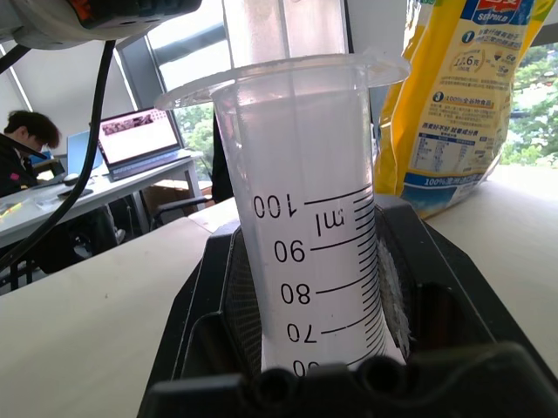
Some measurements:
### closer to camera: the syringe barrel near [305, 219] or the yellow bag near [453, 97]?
the syringe barrel

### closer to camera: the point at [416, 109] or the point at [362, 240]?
the point at [362, 240]

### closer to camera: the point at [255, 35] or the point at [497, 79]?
the point at [255, 35]

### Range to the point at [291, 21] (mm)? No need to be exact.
70 millimeters

